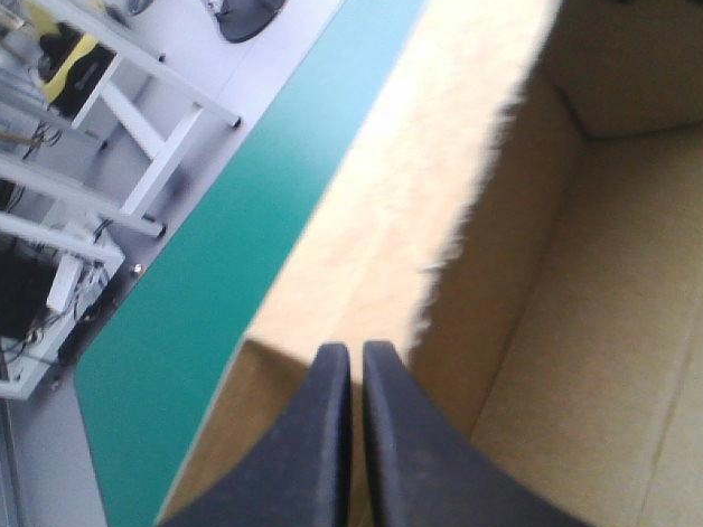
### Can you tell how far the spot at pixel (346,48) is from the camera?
Close to 64.2 centimeters.

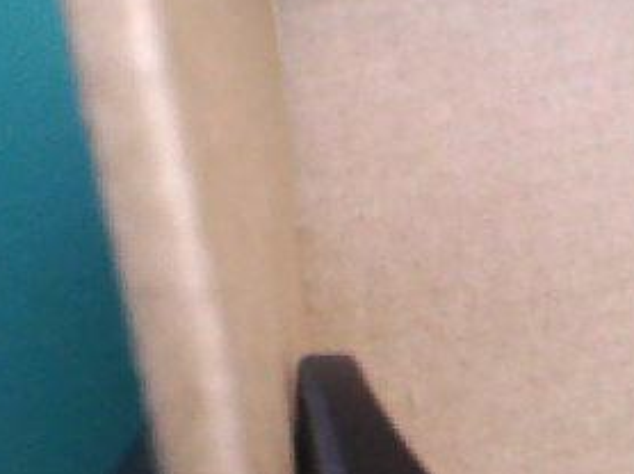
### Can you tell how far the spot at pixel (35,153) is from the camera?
Close to 19.0 centimeters.

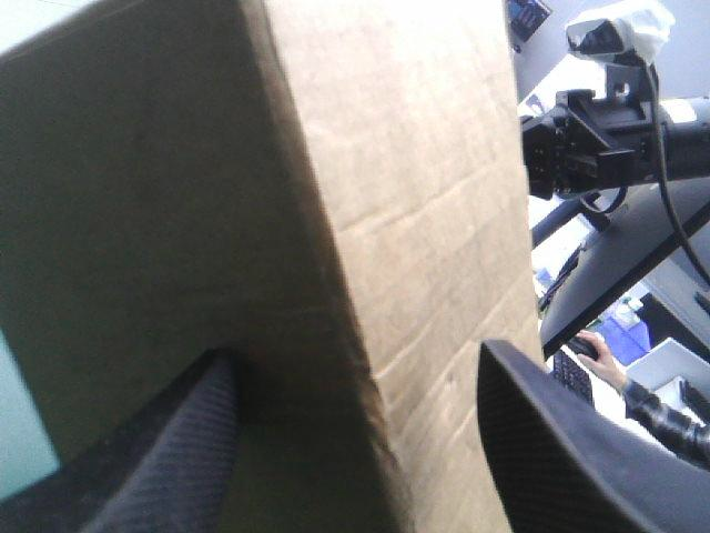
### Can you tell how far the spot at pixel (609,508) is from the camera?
Close to 6.3 centimeters.

